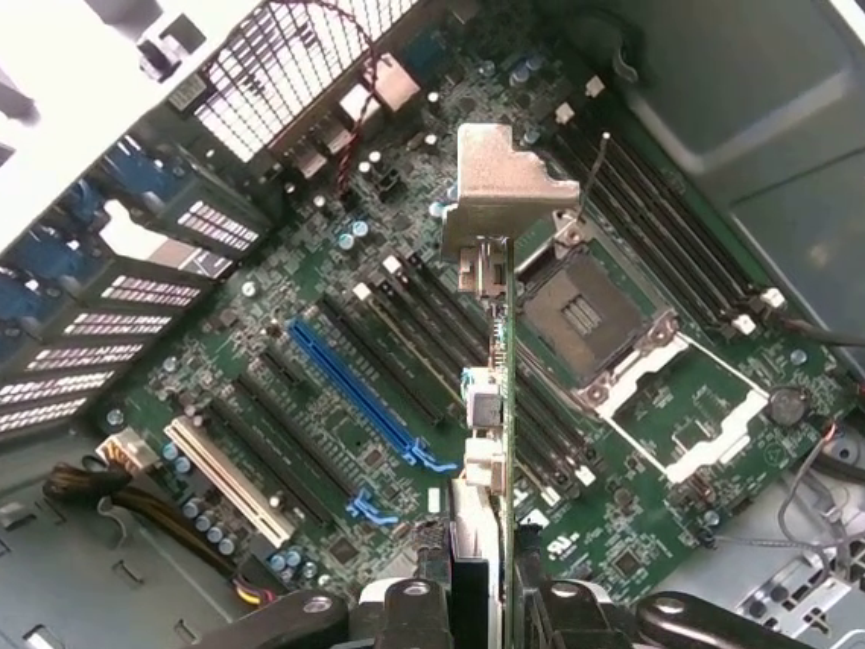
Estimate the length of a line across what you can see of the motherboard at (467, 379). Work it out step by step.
Actual span ≈ 30.6 cm
Edges: (267, 567), (682, 179)
Span in the image = sqrt((682 - 267)^2 + (567 - 179)^2) = 568 px
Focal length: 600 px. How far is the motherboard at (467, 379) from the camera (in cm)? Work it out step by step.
Distance = focal length * actual span / span in the image = 600 * 30.6 / 568 = 32.3 cm
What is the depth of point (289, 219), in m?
0.32
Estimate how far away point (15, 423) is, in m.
0.26
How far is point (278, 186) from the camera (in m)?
0.31
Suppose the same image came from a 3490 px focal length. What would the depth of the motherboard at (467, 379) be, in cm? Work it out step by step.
Distance = focal length * actual span / span in the image = 3490 * 30.6 / 568 = 188.0 cm
